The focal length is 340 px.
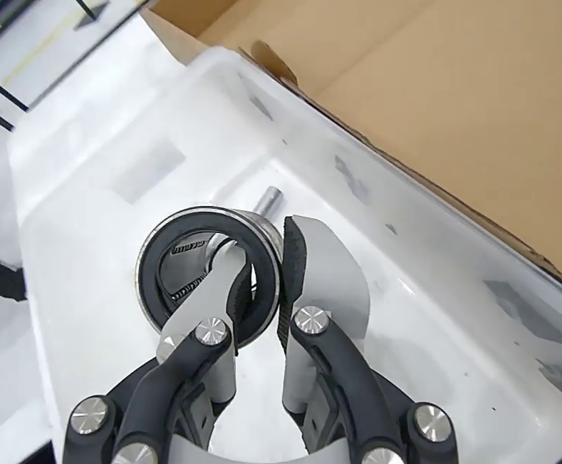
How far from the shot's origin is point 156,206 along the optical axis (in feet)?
1.059

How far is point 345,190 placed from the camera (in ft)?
0.761

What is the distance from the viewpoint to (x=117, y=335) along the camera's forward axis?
0.292 meters

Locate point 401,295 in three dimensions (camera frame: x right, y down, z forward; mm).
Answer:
(73, 43, 218)

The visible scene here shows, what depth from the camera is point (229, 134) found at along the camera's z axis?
1.068ft

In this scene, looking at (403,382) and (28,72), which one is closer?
(403,382)

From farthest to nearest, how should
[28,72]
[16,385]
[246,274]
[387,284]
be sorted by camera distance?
[28,72] → [16,385] → [387,284] → [246,274]

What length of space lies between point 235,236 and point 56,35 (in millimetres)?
3453

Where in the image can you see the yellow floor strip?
[50,37]

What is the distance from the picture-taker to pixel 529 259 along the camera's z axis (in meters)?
0.114

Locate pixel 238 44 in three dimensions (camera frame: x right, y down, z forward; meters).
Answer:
(-0.054, -0.215, 0.409)

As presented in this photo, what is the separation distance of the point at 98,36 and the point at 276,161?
2.688m

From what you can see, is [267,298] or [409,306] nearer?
[267,298]

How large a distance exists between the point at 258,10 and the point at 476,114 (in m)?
0.335

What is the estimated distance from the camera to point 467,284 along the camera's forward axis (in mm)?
162

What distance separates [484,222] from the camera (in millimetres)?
125

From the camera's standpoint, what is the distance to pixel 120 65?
503 millimetres

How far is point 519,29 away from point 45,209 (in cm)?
35.3
